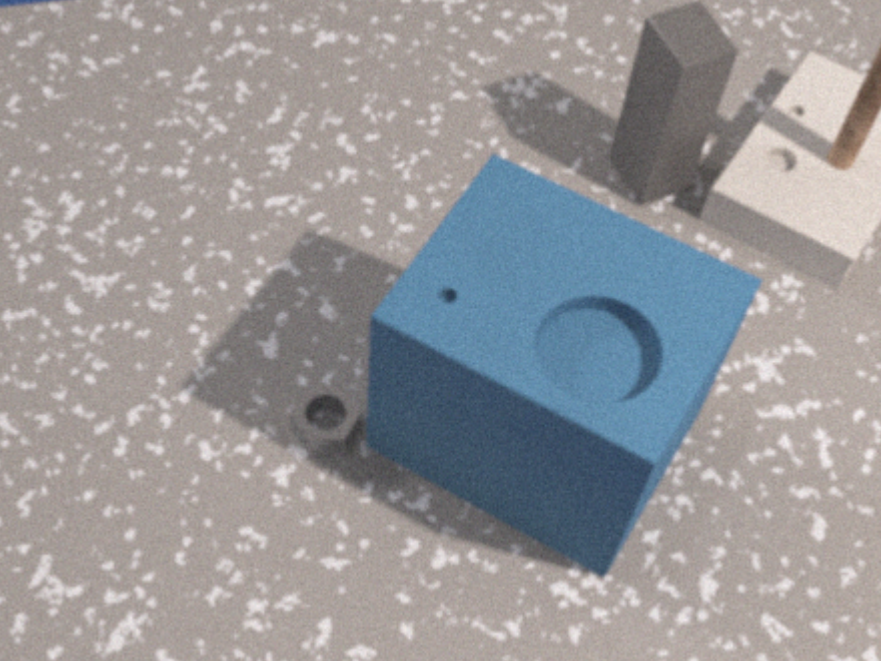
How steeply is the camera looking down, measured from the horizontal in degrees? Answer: 56
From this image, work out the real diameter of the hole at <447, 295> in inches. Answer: 0.2
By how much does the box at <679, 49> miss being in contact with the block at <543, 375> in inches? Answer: 2.5
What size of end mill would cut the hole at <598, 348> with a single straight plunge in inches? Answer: 1.3
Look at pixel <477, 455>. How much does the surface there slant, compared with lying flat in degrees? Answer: 90
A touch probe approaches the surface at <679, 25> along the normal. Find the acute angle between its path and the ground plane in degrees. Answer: 90
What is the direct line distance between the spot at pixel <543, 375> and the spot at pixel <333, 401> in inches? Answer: 3.6
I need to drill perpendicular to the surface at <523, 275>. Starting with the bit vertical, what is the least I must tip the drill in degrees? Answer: 0
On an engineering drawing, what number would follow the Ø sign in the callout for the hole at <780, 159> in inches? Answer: 0.4
